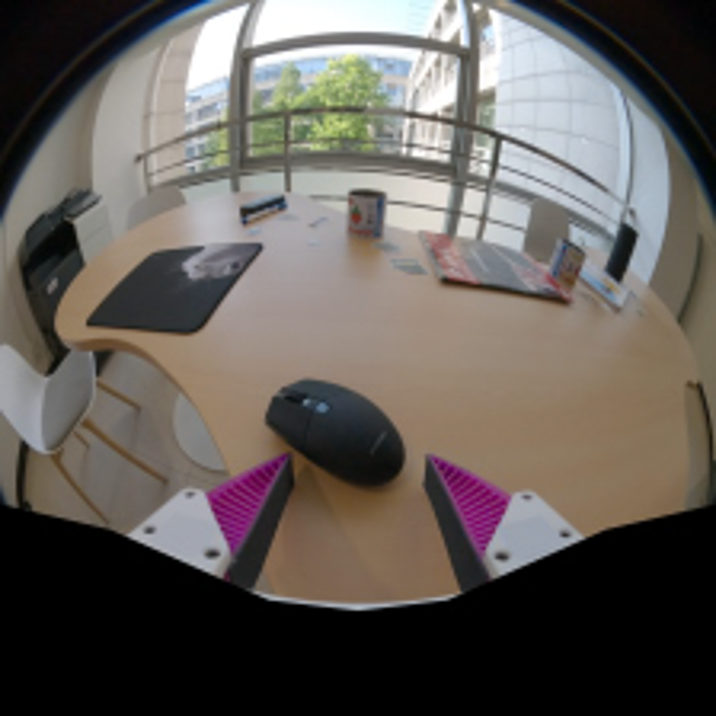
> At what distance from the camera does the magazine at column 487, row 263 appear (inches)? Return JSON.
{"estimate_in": 17.6}
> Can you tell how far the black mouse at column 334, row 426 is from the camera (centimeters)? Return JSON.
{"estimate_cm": 18.4}
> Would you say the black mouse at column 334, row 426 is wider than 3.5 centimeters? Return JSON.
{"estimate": true}
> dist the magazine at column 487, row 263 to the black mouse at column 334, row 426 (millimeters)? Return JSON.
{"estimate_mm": 421}
